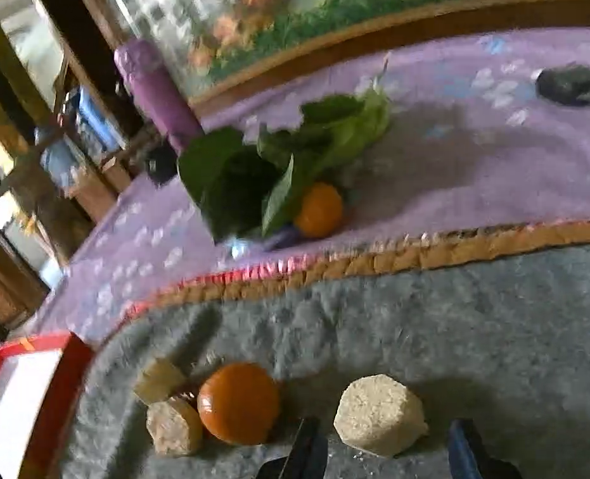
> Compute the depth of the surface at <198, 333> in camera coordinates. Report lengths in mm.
221 millimeters
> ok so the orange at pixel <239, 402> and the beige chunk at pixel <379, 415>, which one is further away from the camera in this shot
the orange
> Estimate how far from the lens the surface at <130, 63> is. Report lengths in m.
0.526 meters
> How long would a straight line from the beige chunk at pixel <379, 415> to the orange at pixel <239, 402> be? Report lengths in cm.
5.6 centimeters
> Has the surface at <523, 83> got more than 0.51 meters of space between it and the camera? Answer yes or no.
no
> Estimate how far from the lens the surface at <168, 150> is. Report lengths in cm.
55.1 centimeters
